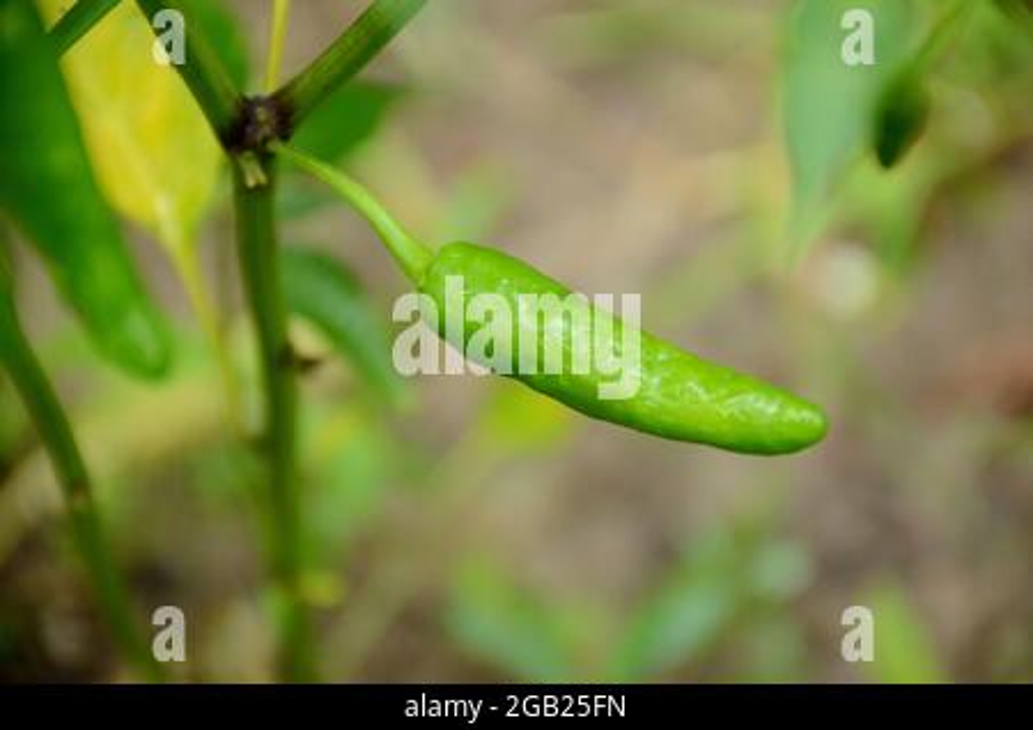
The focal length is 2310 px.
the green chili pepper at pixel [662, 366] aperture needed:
1.3 cm
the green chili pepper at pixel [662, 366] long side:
8.0 cm
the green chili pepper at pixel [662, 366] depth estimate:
30.6 cm
